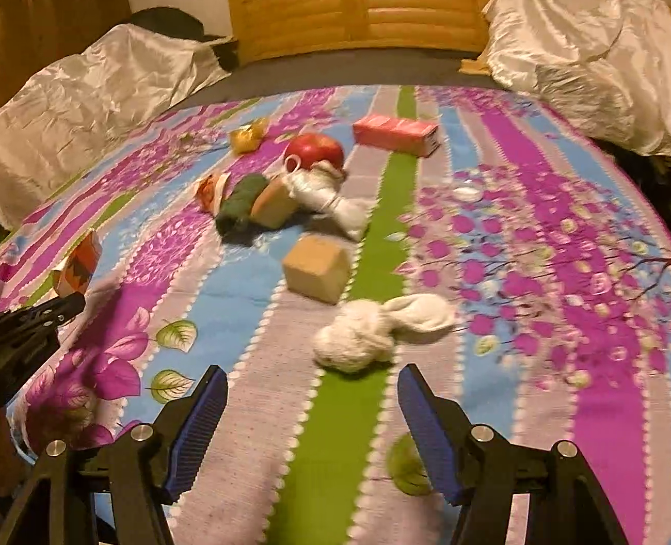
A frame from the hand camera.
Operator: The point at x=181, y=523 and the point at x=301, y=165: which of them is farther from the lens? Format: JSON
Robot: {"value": "point at x=301, y=165"}
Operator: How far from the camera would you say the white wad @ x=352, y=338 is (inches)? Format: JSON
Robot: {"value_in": 7.4}
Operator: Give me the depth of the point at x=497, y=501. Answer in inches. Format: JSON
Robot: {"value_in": 2.0}
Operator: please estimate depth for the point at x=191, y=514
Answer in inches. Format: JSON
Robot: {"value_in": 5.2}
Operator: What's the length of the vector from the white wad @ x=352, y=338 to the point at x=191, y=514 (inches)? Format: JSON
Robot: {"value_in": 5.9}
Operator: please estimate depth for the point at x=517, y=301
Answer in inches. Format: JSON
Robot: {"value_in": 8.8}
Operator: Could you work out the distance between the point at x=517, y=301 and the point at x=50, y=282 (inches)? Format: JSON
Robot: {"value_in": 22.6}
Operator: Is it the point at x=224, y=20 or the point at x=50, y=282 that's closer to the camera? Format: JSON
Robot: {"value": "point at x=50, y=282"}
